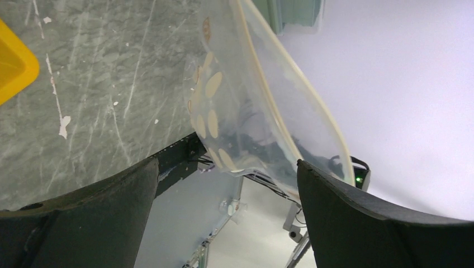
Compute the lateral displacement of the yellow tray located at (18, 61) from the center of the fingertips. [centimetres]
Answer: left: 19.3
how far do the fingers have to go forward to get to the yellow tray located at (18, 61)
[centimetres] Leave out the unit.
Answer: 10.6
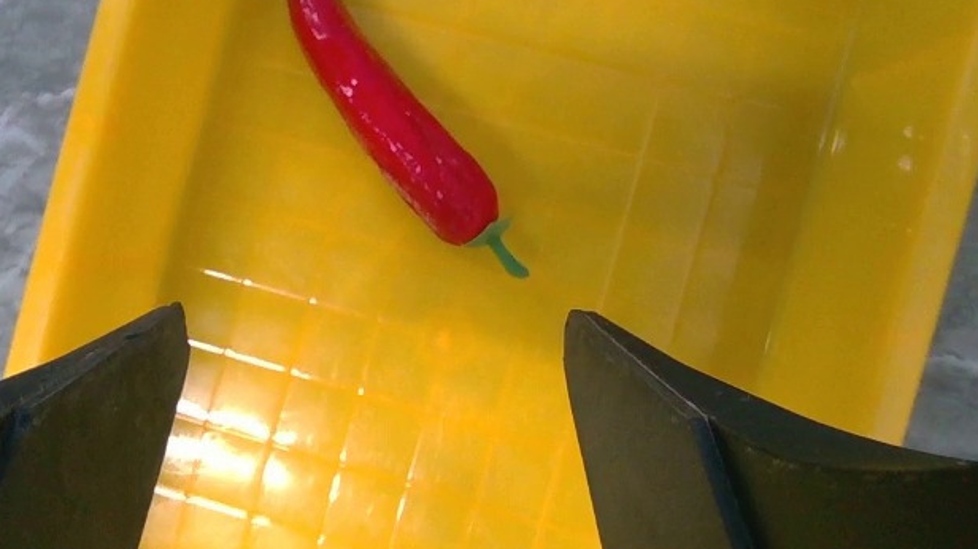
Compute the lateral displacement of the yellow tray located at (700, 40) from the center of the fingertips. [centimetres]
Answer: right: 11.1
how far do the fingers have to go forward to get to the red chili pepper located at (434, 172)
[centimetres] Leave out the unit.
Answer: 7.8
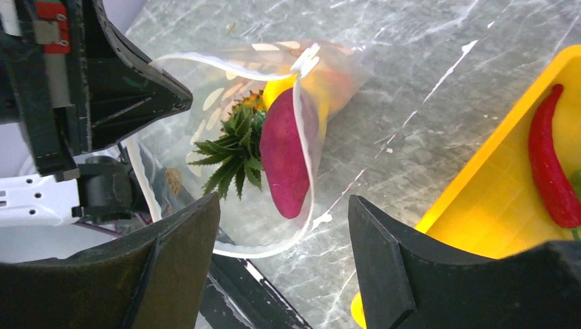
Compute the lateral displacement of the red chili pepper located at (551, 181) from the center of the fingertips. [centimetres]
Answer: right: 28.0
how far do the fingers have to go forward to get to the red chili pepper located at (551, 181)
[centimetres] Leave out the unit.
Answer: 10.7
